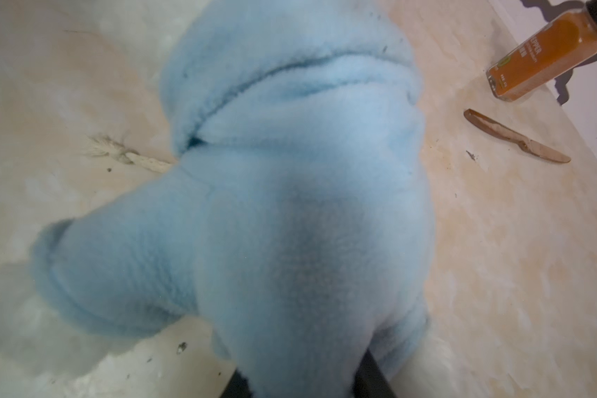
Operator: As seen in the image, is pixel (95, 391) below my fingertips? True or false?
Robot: True.
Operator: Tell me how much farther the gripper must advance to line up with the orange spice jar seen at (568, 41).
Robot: Approximately 8.8 in.
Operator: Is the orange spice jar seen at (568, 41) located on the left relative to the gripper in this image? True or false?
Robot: false
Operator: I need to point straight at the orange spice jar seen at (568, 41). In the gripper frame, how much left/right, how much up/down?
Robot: 10.9 in right / 4.5 in up.
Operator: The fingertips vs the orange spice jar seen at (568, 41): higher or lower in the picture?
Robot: Lower.
